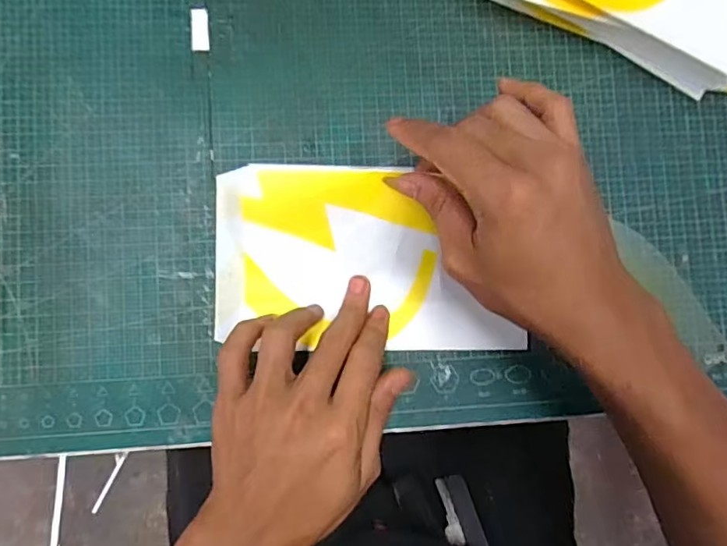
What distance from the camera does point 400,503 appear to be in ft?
1.44

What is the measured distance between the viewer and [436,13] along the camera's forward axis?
365 millimetres

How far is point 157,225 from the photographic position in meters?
0.33

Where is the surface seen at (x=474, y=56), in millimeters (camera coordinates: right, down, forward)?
(74, -144, 365)

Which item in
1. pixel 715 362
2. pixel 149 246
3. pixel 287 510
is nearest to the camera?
pixel 287 510

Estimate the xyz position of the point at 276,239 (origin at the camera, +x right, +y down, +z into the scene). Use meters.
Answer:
(-0.055, -0.021, 0.337)

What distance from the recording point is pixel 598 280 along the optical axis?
25.2 centimetres

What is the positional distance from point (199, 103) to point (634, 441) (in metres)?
0.32

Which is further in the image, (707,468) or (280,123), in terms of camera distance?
(280,123)

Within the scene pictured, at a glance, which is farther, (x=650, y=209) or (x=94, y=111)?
(x=650, y=209)

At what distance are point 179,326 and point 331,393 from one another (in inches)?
4.22

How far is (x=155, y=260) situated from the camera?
1.083ft

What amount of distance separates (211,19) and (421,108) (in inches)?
5.79

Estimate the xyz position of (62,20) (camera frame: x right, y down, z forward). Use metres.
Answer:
(-0.189, -0.158, 0.335)

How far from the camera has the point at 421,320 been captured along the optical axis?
344mm

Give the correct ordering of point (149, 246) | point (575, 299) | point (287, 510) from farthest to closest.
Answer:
point (149, 246) > point (287, 510) > point (575, 299)

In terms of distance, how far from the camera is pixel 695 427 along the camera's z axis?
25.6cm

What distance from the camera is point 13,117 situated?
12.82 inches

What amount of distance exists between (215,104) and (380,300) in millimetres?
162

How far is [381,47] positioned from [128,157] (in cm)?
17.7

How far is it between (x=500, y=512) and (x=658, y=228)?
0.24m

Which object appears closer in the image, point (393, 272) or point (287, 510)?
point (287, 510)

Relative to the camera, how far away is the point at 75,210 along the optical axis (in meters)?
0.33
